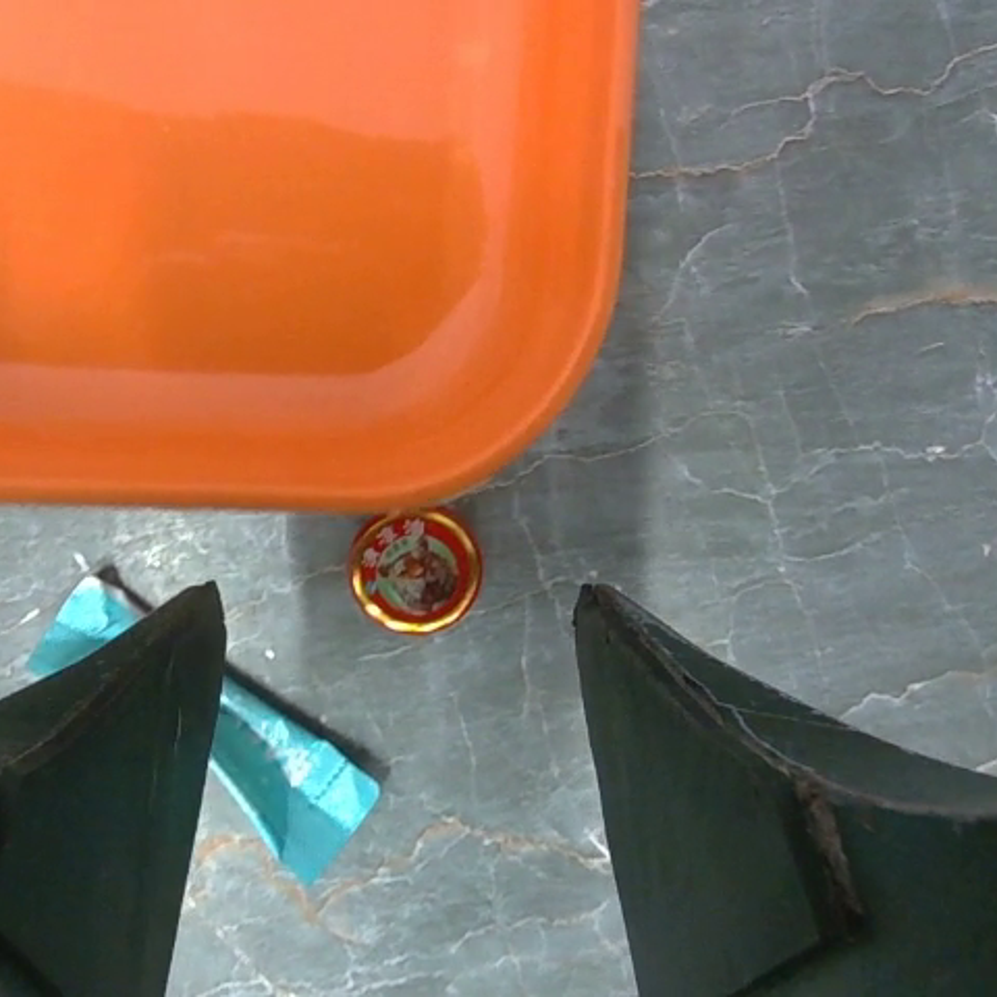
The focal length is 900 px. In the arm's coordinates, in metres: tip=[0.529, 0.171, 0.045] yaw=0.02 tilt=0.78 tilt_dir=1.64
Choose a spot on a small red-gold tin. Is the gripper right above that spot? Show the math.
Small red-gold tin: pixel (416, 570)
Where the gripper would land: (404, 575)
Error right in the image ≈ 0.003 m
Error up in the image ≈ 0.001 m
Image right, in the arm's axes = (cos(yaw), sin(yaw)) = (cos(0.02), sin(0.02)) = (1.000, 0.020)
Image up, in the arm's axes = (-sin(yaw), cos(yaw)) = (-0.020, 1.000)
Move = error right * image right + error up * image up = 0.003 * (1.000, 0.020) + 0.001 * (-0.020, 1.000) = (0.003, 0.001) m
Target = tip + move = (0.529, 0.171) + (0.003, 0.001) = (0.532, 0.172) m
Distance to move = sqrt(0.003^2 + 0.001^2) = 0.003 m
Lined up (within 0.02 m)? 0.003 < 0.02, so yes
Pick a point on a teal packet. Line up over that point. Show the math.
Teal packet: pixel (248, 732)
Where the gripper would land: (404, 575)
Error right in the image ≈ -0.032 m
Error up in the image ≈ -0.033 m
Image right, in the arm's axes = (cos(yaw), sin(yaw)) = (cos(0.02), sin(0.02)) = (1.000, 0.020)
Image up, in the arm's axes = (-sin(yaw), cos(yaw)) = (-0.020, 1.000)
Move = error right * image right + error up * image up = -0.032 * (1.000, 0.020) + (-0.033) * (-0.020, 1.000) = (-0.031, -0.034) m
Target = tip + move = (0.529, 0.171) + (-0.031, -0.034) = (0.498, 0.137) m
Distance to move = sqrt((-0.031)^2 + (-0.034)^2) = 0.046 m
Lined up before the move (within 0.02 m)? 0.046 >= 0.02, so no
